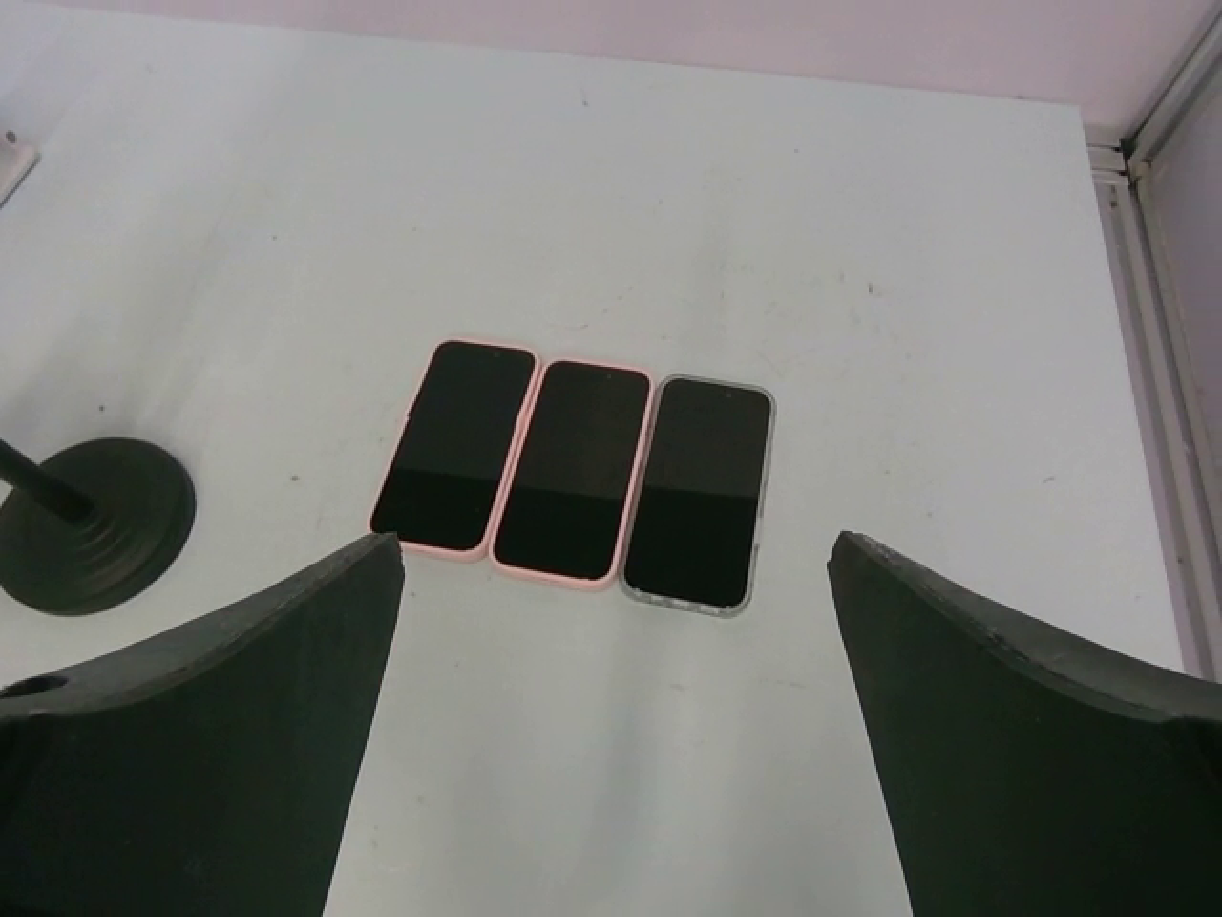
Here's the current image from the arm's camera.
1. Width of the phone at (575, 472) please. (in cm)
7.0
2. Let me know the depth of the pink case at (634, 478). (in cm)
45.3
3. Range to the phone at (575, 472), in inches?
17.9
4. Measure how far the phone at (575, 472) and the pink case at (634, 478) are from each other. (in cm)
3.6
